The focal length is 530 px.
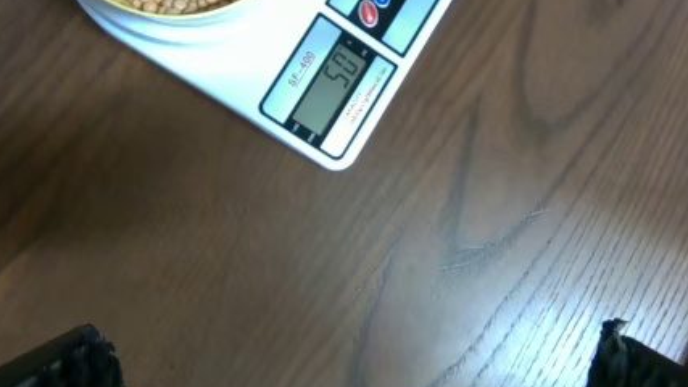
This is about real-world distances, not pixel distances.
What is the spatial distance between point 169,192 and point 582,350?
0.27 m

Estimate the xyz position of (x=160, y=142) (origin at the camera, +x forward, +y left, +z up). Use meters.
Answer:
(0.309, 0.108, 0.030)

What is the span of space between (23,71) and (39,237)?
0.319ft

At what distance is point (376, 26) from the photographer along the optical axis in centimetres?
30.6

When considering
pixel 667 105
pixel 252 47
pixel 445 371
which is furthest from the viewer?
pixel 667 105

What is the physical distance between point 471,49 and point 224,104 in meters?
0.16

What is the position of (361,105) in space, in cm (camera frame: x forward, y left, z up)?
(30.4, -1.0, 5.1)

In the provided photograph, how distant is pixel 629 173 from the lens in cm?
33.1

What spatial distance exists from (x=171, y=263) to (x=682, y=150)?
330 mm

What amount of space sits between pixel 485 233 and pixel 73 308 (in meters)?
0.24

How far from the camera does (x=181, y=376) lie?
0.30 meters

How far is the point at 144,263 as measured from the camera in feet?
1.00

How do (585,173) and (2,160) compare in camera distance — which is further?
(585,173)

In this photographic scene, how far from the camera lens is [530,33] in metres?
0.33

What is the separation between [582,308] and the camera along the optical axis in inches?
12.70

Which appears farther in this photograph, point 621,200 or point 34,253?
point 621,200

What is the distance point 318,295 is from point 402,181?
0.09 m

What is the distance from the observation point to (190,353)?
0.30 meters

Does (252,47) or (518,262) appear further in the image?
(518,262)

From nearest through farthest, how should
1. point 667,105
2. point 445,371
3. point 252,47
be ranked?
point 252,47 → point 445,371 → point 667,105

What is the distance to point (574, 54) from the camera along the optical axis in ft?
1.09

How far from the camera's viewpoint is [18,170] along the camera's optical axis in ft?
0.99

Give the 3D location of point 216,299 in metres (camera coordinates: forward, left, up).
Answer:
(0.306, 0.073, -0.061)
